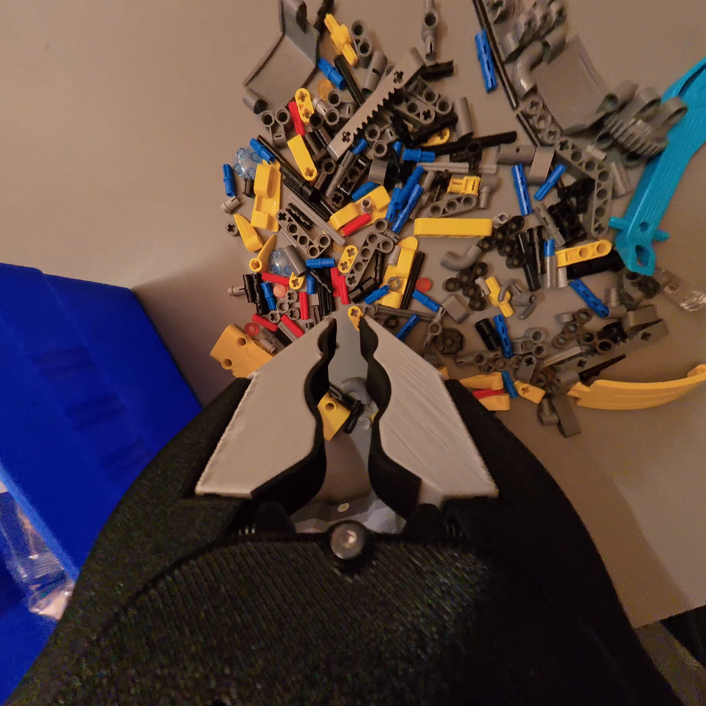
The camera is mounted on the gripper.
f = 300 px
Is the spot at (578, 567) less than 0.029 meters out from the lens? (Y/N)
N.
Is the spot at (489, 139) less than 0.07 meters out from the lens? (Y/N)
N.
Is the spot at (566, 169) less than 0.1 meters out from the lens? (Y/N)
N.
